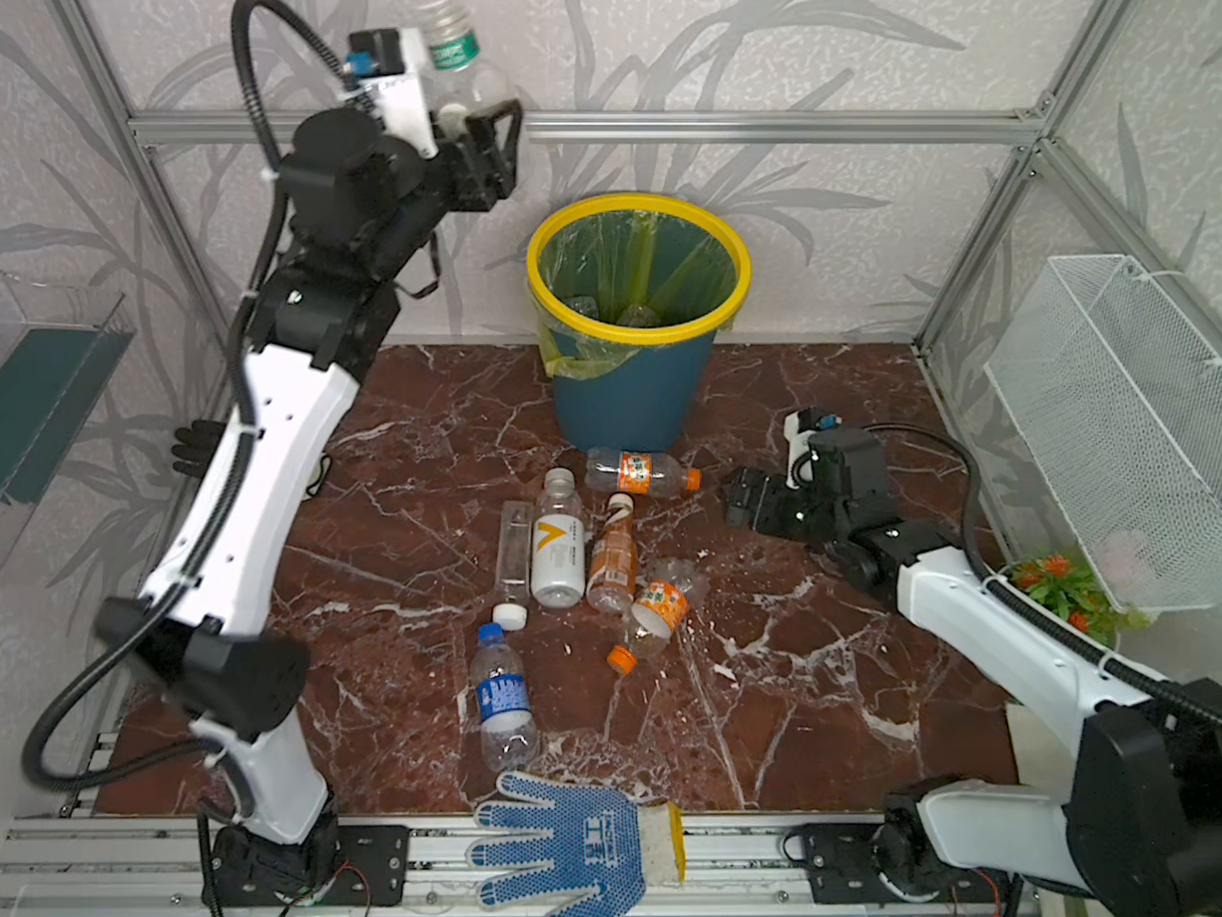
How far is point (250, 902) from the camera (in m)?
0.72
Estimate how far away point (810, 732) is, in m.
0.84
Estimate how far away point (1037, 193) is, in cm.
102.3
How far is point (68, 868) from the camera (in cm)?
76.3
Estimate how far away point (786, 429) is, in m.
0.83
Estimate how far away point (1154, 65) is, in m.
0.83
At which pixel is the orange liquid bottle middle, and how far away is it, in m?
(613, 556), 0.920 m
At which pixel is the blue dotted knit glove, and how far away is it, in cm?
(605, 845), 75.9 cm
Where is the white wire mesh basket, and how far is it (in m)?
(1158, 436), 0.657 m
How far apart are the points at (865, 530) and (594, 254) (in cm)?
55.2
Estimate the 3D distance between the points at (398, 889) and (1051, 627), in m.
0.64
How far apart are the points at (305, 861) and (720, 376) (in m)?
0.87
